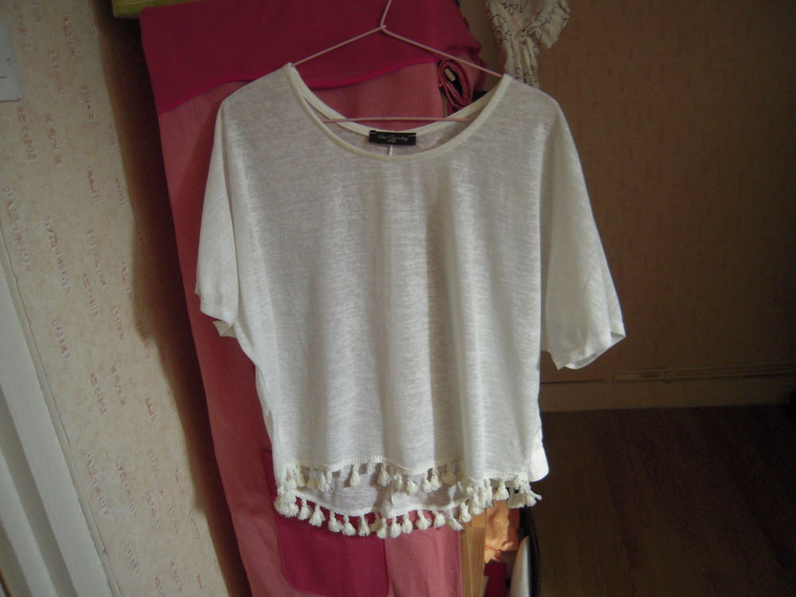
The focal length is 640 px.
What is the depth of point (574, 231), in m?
0.85
